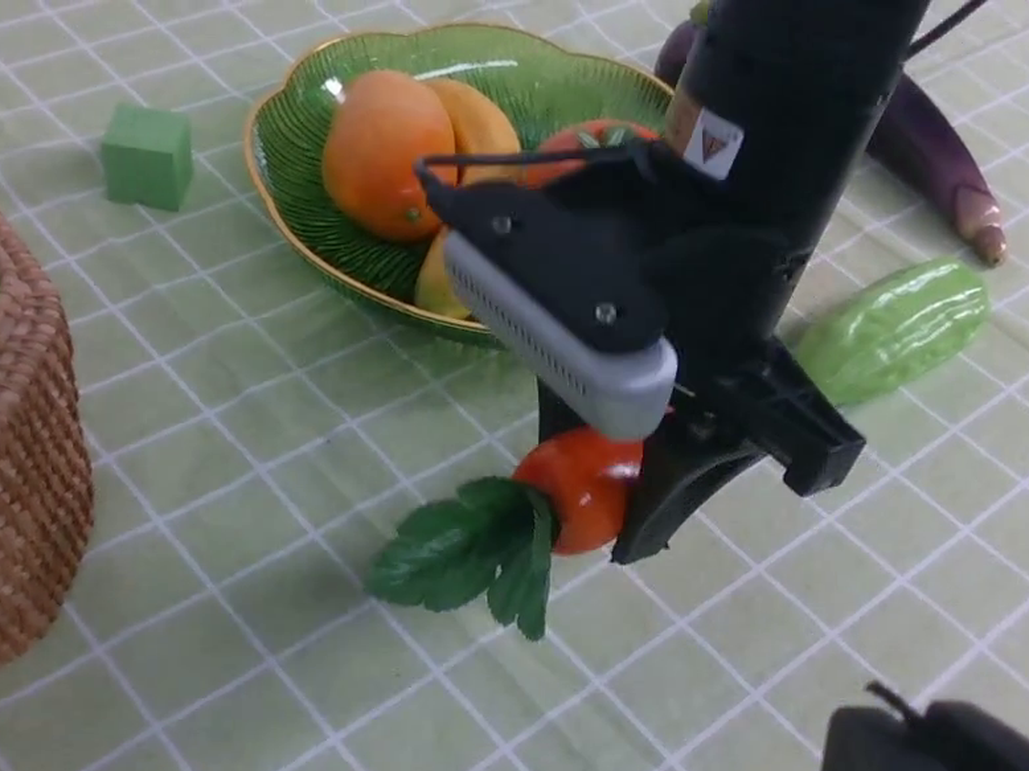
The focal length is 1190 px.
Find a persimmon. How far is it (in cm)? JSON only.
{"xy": [394, 127], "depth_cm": 55.8}
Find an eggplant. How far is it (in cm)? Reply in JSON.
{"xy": [917, 147], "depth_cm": 70.3}
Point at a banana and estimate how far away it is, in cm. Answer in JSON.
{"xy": [488, 130], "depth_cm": 58.4}
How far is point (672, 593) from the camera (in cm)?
50.4
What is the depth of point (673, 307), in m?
0.34
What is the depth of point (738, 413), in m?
0.35
